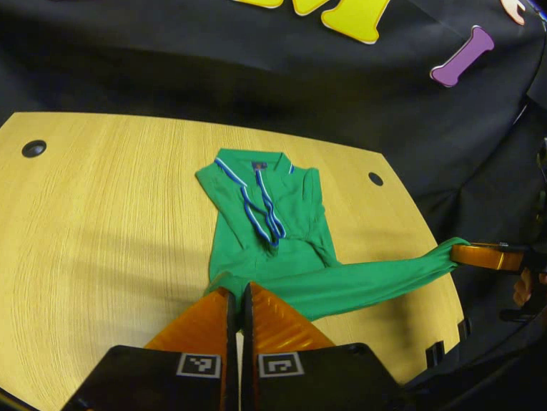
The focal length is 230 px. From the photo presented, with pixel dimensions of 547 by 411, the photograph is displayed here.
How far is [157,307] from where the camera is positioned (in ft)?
0.689

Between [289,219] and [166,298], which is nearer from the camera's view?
[166,298]

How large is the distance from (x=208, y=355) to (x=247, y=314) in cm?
4.4

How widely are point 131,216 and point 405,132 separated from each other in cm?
66.2

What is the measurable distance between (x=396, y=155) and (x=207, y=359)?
0.692 m

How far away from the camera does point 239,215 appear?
0.311 m

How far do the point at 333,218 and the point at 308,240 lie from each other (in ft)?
0.252

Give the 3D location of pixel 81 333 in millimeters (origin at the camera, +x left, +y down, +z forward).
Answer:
(205, 168, 147)

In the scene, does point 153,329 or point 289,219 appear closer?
point 153,329

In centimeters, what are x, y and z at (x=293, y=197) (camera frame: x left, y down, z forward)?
(-3.2, -1.4, 36.6)

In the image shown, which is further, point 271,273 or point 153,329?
point 271,273

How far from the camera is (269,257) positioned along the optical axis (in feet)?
0.980

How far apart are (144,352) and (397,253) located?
448 mm

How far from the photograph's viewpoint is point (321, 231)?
0.353 meters

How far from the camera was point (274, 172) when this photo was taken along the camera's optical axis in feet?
1.247

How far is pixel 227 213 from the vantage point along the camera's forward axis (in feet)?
1.003

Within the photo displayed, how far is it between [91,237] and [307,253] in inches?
11.70

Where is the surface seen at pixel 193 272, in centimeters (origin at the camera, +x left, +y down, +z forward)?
(9.3, 9.2, 25.0)

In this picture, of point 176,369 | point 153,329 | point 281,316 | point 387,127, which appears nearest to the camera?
point 176,369

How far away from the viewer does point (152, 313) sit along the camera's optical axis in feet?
0.665

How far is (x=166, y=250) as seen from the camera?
254 millimetres

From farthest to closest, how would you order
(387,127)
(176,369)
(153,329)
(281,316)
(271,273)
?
(387,127)
(271,273)
(153,329)
(281,316)
(176,369)

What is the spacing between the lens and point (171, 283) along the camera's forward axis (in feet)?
0.766
